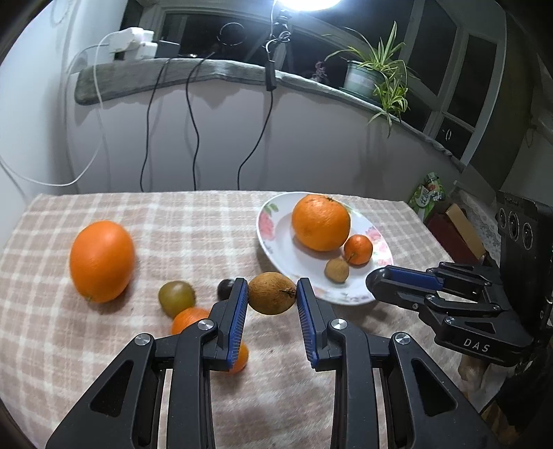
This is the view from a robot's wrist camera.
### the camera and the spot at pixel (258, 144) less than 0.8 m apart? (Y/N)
Y.

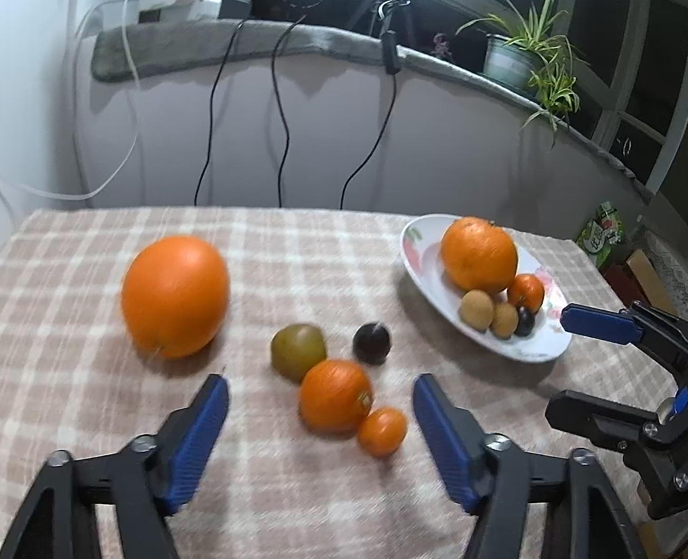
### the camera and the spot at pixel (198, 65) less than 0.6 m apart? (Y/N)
Y.

